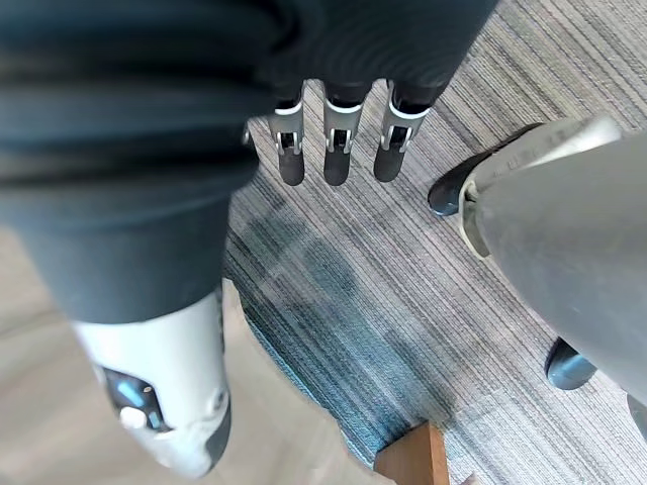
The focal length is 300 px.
Prompt: Compute the depth of the spot at pixel (248,256) in camera coordinates. No need to be exact.
Response: 594mm

Prompt: I want to know how far the spot at pixel (115,364) is from the spot at pixel (193,323). No need to be exact.
Response: 16mm

Prompt: What is the depth value of the spot at pixel (193,323)? No need to be exact.
Response: 65mm

Prompt: Tell me how much more distant the spot at pixel (413,244) is than the spot at pixel (115,364). No need to be exact.
Response: 482mm

Prompt: What distance is the spot at pixel (114,230) from the camera at? No need to be exact.
Response: 49mm

Prompt: i need the depth for the spot at pixel (330,144)
No need to be exact.
Response: 157mm

Prompt: how far is the spot at pixel (413,244) from the spot at pixel (248,256) in real life
No need to be exact.
Response: 311mm

Prompt: Give me the depth of the spot at pixel (522,29). No need to be exact.
Response: 473mm

